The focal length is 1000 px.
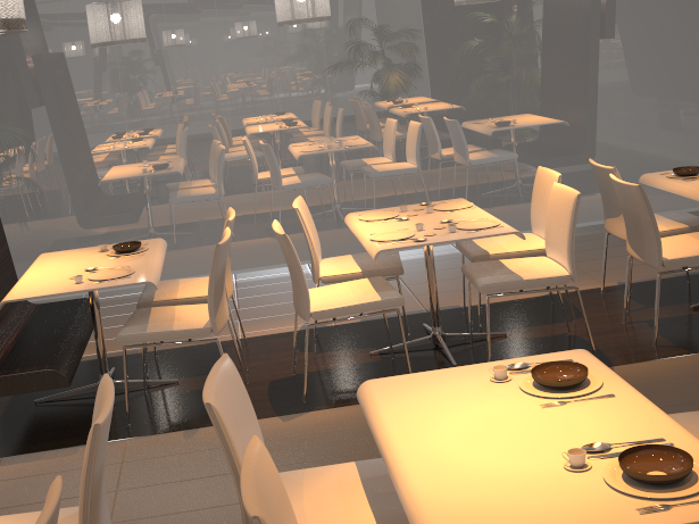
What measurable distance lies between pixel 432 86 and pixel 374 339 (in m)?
2.57

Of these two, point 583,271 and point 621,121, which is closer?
point 583,271

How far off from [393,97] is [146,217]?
7.07 ft

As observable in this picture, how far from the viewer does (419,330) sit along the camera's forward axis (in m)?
6.22

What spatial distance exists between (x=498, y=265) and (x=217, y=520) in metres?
2.25

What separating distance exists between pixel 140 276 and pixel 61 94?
9.60ft

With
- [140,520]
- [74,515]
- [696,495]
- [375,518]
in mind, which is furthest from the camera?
[140,520]

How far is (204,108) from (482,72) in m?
2.22

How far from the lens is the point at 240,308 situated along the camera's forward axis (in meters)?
7.16

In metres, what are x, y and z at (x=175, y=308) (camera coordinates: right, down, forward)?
(-0.94, 0.25, 5.47)

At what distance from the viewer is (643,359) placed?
533 cm

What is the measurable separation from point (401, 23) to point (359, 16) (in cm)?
34

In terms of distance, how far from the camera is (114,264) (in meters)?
5.52

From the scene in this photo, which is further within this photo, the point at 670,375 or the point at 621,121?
the point at 621,121

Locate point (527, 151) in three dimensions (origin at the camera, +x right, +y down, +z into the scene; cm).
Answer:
(143, -88, 809)

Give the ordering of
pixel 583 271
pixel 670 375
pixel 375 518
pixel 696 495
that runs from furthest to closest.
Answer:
pixel 583 271 > pixel 670 375 > pixel 375 518 > pixel 696 495

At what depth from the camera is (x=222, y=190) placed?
781 cm

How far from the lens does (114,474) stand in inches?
182

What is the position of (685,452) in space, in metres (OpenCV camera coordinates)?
(0.79, 0.44, 2.49)

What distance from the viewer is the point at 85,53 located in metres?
7.45

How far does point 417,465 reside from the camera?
2.67 meters

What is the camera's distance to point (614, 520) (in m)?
2.31

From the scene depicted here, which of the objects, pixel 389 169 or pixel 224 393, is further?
pixel 389 169
